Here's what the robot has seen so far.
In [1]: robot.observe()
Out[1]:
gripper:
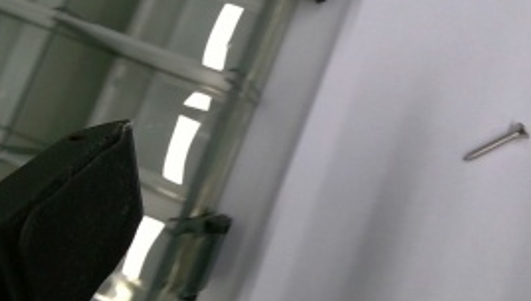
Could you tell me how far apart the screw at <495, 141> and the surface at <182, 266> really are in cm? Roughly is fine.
~12 centimetres
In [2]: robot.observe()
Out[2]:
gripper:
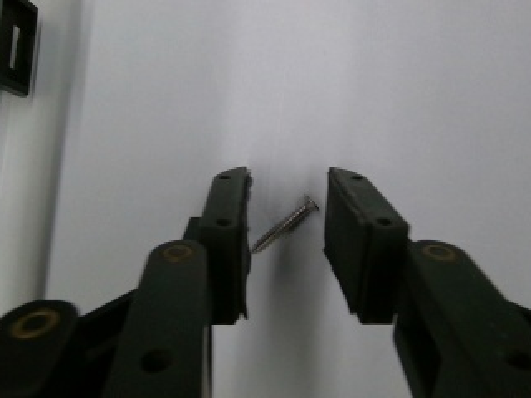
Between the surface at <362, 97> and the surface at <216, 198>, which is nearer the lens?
the surface at <216, 198>
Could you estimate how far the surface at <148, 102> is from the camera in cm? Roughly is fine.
~11 centimetres
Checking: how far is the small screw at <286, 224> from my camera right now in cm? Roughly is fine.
~11 centimetres
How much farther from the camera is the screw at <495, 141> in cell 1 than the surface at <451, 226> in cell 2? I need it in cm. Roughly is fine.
4 centimetres
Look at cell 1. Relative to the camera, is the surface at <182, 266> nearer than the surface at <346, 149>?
yes
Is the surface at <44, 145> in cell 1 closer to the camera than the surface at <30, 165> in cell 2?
no
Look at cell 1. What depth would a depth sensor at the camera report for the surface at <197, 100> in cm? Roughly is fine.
~18 centimetres
